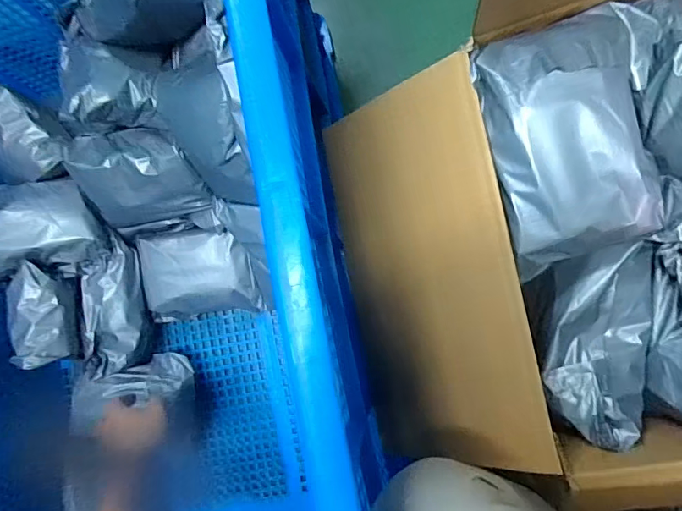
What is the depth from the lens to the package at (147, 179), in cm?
64.3
